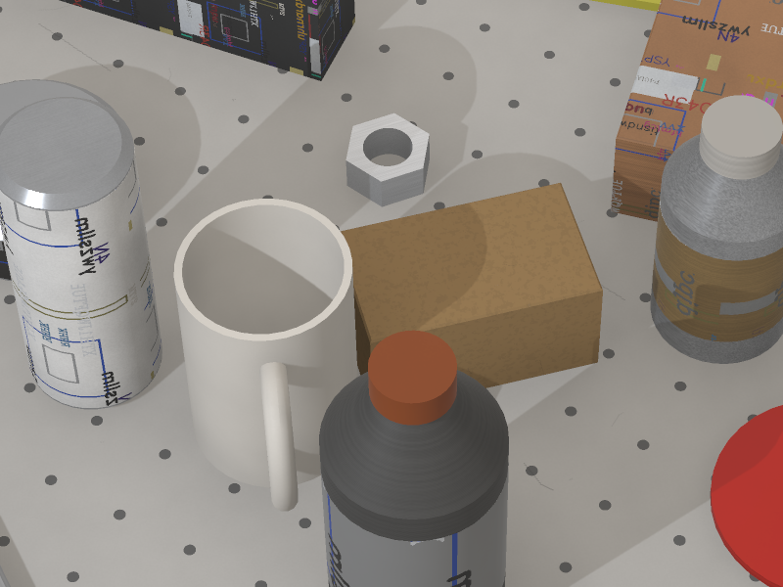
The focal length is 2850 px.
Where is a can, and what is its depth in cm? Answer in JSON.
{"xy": [78, 251], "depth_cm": 103.7}
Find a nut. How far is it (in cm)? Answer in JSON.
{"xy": [386, 142], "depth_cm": 119.2}
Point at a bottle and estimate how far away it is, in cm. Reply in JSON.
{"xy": [722, 236], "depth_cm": 106.7}
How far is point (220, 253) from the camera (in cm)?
107.3
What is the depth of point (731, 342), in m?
1.119
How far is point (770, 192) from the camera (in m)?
1.064
